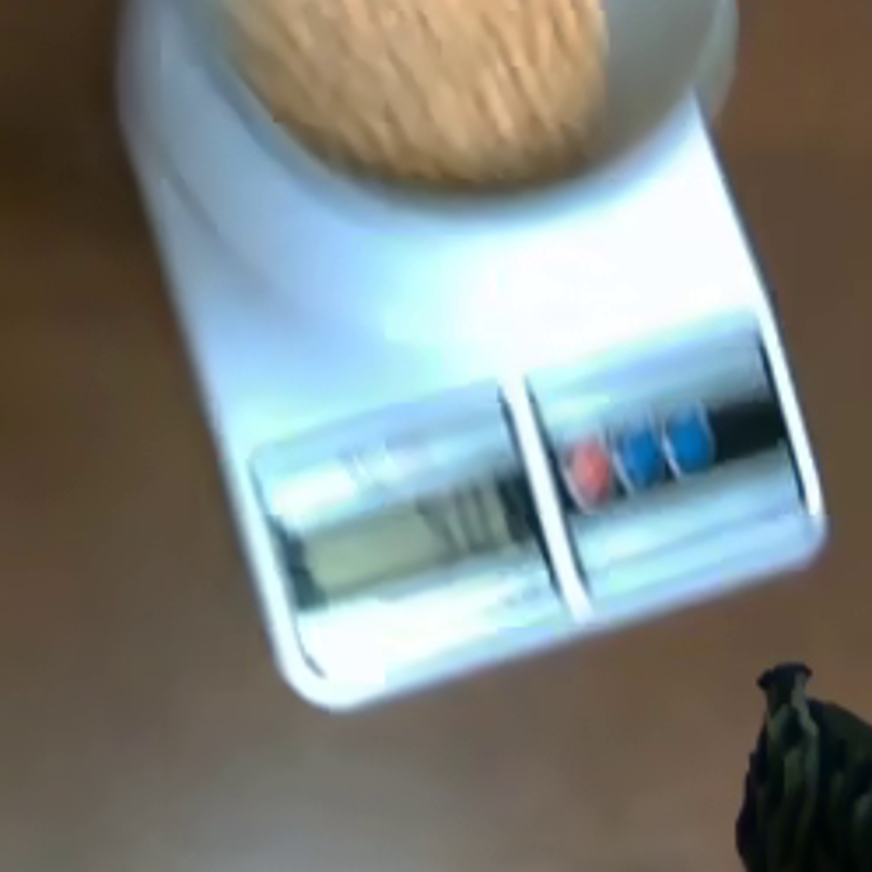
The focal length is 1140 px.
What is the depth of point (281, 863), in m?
0.28
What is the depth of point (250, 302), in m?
0.28
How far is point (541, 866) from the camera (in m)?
0.29
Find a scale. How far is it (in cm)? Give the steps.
Position in the image: (495, 379)
Edge pixels: (167, 270), (702, 117)
Size in the image = √((702 - 167)² + (270 - 117)²) = 556 px
Real size ≈ 12.9 cm
Depth = focal length · real size / size in the image = 1140 · 12.9 / 556 = 26.4 cm
